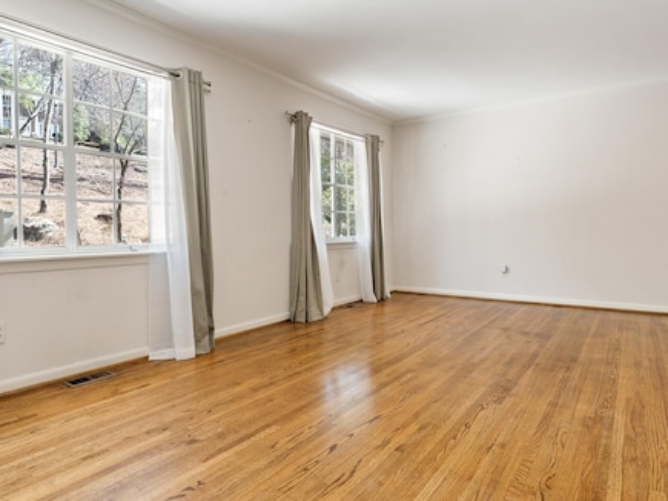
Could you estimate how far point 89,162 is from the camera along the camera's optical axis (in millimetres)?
2896

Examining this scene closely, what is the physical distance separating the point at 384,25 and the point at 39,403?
3575mm

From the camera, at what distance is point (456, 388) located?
110 inches

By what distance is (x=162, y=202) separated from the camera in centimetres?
324

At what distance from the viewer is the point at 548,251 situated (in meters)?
5.82

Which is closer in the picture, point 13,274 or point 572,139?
point 13,274

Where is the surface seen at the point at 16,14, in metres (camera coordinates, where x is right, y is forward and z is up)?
(-1.92, 2.43, 1.42)

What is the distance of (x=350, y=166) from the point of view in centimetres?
594

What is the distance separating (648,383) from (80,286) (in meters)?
3.70

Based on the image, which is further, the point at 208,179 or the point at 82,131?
the point at 208,179

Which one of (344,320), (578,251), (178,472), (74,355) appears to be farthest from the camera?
(578,251)

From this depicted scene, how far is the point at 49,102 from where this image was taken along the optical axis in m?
2.67

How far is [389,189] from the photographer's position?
6.85 m

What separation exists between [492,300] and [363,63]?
3586mm

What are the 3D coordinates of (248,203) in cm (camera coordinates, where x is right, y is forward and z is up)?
(-84, 415, 45)

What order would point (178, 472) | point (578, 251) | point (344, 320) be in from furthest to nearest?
point (578, 251) > point (344, 320) > point (178, 472)

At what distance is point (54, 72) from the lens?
2698mm

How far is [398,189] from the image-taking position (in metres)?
6.90

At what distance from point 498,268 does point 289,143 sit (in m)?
3.36

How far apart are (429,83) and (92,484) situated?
4.82 m

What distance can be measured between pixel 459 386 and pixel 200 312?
1.97 metres

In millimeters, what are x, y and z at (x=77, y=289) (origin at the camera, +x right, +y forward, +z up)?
(-1731, 2800, -263)

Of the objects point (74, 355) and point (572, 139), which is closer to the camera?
point (74, 355)
